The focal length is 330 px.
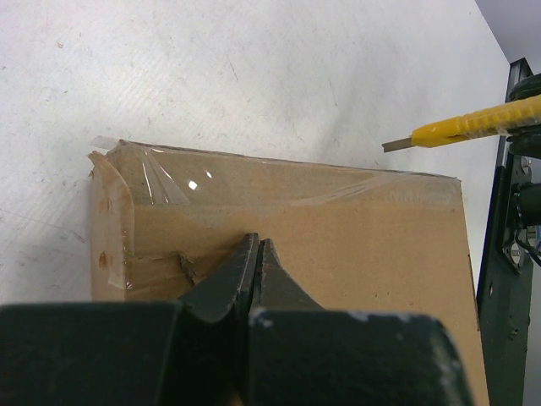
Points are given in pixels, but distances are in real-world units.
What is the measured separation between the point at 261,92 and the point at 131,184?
0.14 metres

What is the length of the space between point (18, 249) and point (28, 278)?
0.01 meters

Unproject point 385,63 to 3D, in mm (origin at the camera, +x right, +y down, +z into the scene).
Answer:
(121, -148, 342)

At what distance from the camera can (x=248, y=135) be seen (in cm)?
22.8

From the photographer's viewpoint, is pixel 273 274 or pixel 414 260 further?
pixel 414 260

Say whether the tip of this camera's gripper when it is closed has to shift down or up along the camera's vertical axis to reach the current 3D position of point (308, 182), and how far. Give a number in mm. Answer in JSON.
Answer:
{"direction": "up", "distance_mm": 31}

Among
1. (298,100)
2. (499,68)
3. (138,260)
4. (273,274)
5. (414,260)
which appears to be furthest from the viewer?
(499,68)

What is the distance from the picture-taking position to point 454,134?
172 mm

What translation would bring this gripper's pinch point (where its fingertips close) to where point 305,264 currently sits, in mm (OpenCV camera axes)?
(25, 13, 27)

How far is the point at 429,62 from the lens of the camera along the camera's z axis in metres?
0.40

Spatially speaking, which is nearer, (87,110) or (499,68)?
(87,110)

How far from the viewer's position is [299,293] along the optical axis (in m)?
0.09

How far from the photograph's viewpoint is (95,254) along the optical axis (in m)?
0.15

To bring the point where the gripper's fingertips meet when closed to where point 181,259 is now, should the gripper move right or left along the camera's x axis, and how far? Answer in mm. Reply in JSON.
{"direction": "left", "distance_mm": 32}

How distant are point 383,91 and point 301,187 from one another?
0.21m

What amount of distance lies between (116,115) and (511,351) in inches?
20.65

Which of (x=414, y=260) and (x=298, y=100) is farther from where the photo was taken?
(x=298, y=100)

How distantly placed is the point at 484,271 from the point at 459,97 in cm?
22.8

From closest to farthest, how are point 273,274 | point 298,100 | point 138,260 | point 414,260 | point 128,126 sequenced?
point 273,274 < point 138,260 < point 128,126 < point 414,260 < point 298,100

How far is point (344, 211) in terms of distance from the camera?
19.7 cm

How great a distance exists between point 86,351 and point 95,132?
0.544 ft

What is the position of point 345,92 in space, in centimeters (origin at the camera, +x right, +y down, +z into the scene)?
(6.8, -10.2, 29.6)

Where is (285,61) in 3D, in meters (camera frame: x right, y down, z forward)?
(0.013, -0.113, 0.257)

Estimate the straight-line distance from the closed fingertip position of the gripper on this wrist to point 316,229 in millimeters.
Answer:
46

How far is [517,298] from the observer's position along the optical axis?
0.46m

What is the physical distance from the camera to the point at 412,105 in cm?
36.1

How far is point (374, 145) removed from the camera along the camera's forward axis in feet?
1.02
